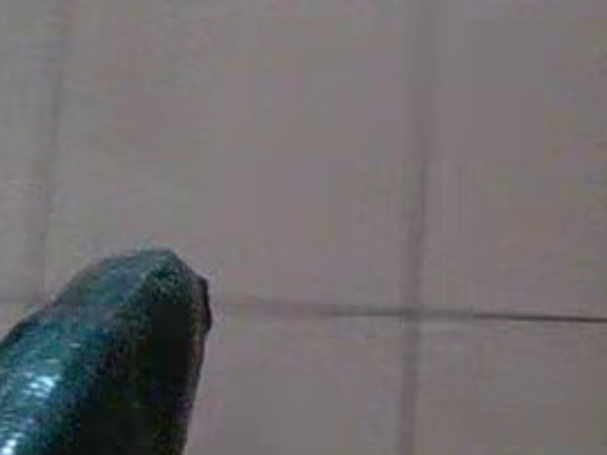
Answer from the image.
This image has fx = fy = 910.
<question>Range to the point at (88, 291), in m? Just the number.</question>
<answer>0.085</answer>
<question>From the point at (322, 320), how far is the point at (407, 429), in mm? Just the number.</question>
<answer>103</answer>
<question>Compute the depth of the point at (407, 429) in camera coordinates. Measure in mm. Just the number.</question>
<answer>659</answer>
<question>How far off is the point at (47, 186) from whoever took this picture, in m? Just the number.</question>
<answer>0.755</answer>
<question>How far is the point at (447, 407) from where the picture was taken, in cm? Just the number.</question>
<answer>65.7</answer>
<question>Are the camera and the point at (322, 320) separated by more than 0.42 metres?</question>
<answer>Yes.</answer>
